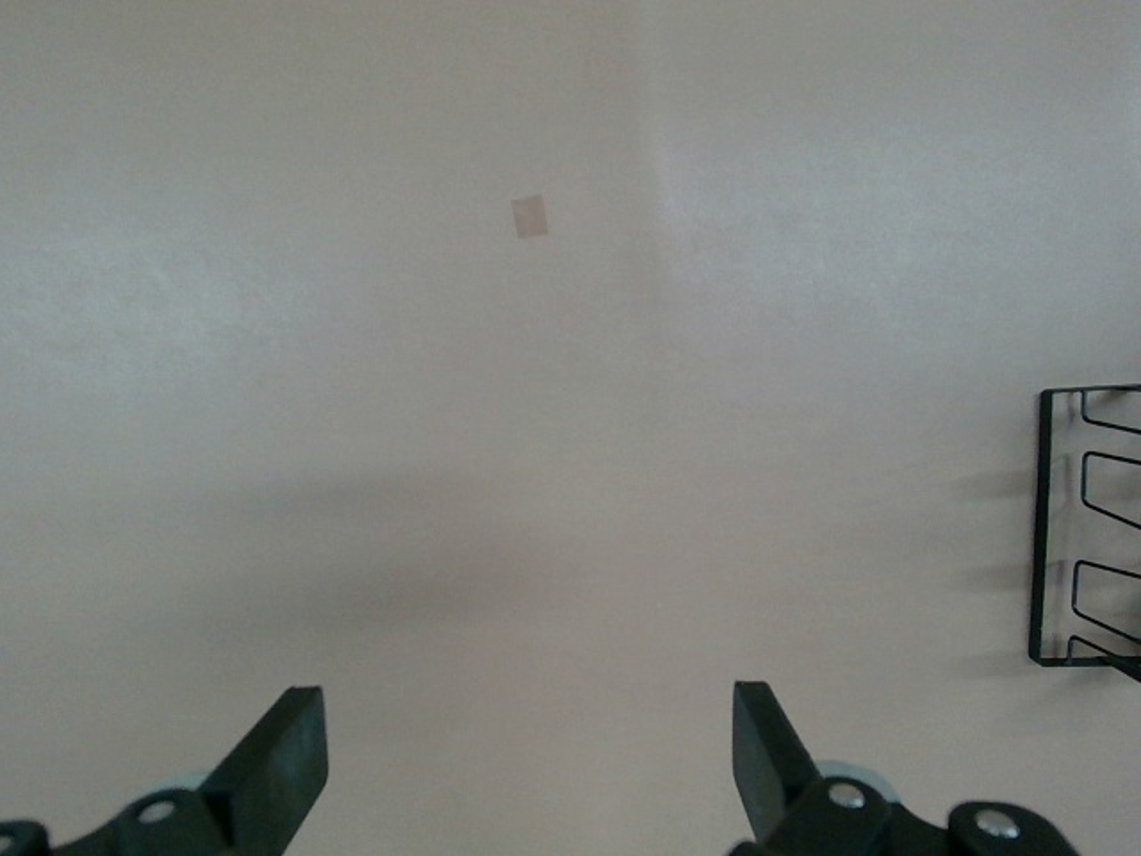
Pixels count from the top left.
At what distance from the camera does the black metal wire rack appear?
about 554 mm
